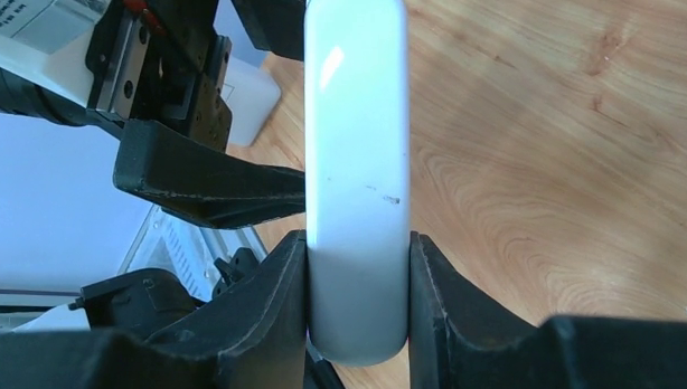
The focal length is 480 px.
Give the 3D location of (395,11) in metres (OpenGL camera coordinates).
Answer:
(0.014, 0.048, -0.125)

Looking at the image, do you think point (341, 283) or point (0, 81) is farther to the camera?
point (0, 81)

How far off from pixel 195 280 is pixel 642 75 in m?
0.460

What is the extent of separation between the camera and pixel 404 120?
127 millimetres

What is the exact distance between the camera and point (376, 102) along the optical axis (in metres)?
0.126

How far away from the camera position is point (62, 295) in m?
0.647

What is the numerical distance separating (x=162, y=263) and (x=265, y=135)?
0.755 feet

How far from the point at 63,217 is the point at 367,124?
1.940 feet

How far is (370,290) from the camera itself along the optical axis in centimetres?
12.8

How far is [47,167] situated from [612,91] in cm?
56.8

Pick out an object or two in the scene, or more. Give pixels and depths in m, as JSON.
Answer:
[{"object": "stapler", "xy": [357, 138], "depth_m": 0.126}]

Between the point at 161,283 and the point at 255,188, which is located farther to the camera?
the point at 161,283

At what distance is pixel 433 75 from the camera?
1.158ft

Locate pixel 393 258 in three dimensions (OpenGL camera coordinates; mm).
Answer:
(13, -17, -127)

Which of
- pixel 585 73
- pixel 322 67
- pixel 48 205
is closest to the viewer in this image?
pixel 322 67

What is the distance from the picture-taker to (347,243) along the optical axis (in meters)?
0.127

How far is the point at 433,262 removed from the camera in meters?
0.114

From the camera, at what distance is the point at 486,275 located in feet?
0.961
